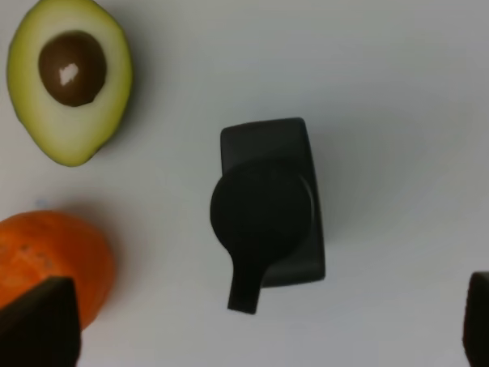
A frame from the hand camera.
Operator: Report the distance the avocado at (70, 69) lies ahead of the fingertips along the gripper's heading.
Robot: 6.1 in
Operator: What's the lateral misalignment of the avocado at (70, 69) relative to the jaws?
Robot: Left: 3.9 in
